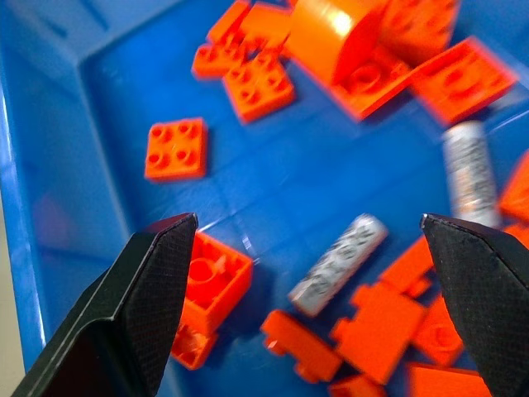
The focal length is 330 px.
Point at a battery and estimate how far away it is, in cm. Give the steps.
Position in the image: (364, 235)
Edge pixels: (298, 309), (377, 220)
Size in the image = √((377 − 298)² + (309 − 220)²) = 119 px
Real size ≈ 5.0 cm
Distance = focal length × real size / size in the image = 330 × 5.0 / 119 = 13.9 cm
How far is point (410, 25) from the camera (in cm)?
15.6
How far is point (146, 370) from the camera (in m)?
0.065
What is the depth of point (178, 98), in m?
0.194
